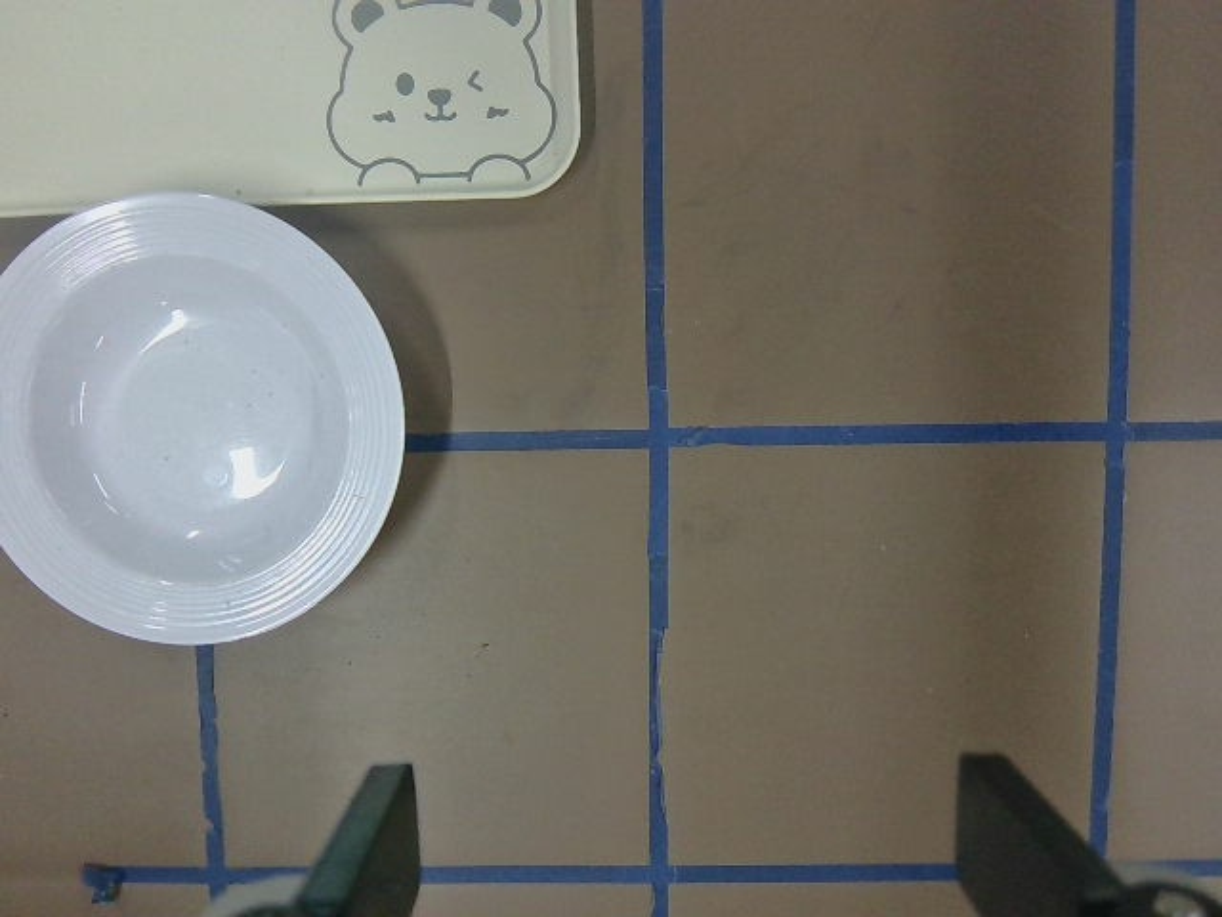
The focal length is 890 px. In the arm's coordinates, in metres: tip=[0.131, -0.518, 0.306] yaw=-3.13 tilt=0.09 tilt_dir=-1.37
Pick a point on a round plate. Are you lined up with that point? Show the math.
Round plate: pixel (201, 396)
Going straight down, the gripper lands at: (650, 553)
Offset right in the picture: about -0.232 m
Offset up in the picture: about 0.089 m
Picture right, in the arm's axes = (cos(yaw), sin(yaw)) = (cos(-3.13), sin(-3.13)) = (-1.000, -0.012)
Picture up, in the arm's axes = (-sin(yaw), cos(yaw)) = (0.012, -1.000)
Move = offset right * picture right + offset up * picture up = -0.232 * (-1.000, -0.012) + 0.089 * (0.012, -1.000) = (0.233, -0.086) m
Target = tip + move = (0.131, -0.518) + (0.233, -0.086) = (0.364, -0.604) m
Distance to move = sqrt(0.233^2 + (-0.086)^2) = 0.248 m
Lined up (within 0.02 m)? 0.248 >= 0.02, so no
